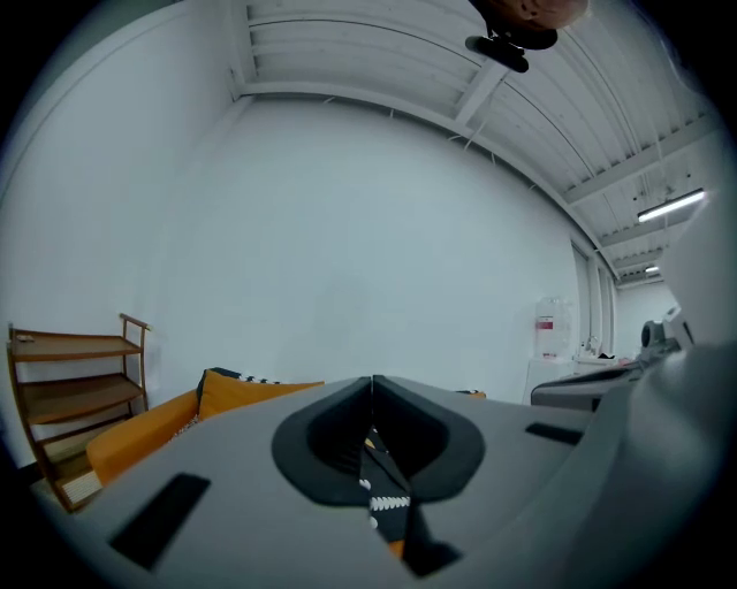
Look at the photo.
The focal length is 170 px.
Is pixel (419, 326) less than 400 millimeters from the camera? Return a boolean.
False
For pixel (514, 252) and pixel (477, 322), which is farther from the camera?
Pixel (514, 252), I'd say.
Find the depth of pixel (492, 270).
About 1000 millimeters.
How much distance separates the camera from pixel (323, 274)?
Its depth is about 774 millimeters.
